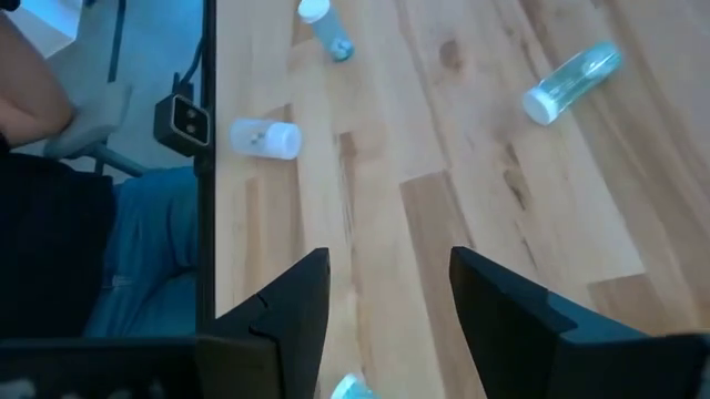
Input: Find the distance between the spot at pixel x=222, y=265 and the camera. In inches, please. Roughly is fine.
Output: 13 in
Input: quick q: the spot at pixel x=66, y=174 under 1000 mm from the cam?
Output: yes
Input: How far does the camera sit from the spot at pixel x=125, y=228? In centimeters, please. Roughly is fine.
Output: 56 cm
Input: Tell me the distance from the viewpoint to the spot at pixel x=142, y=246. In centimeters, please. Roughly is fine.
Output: 54 cm
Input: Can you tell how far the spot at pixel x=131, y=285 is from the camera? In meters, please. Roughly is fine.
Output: 0.51 m
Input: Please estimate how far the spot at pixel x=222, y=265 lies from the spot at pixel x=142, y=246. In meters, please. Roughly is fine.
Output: 0.30 m
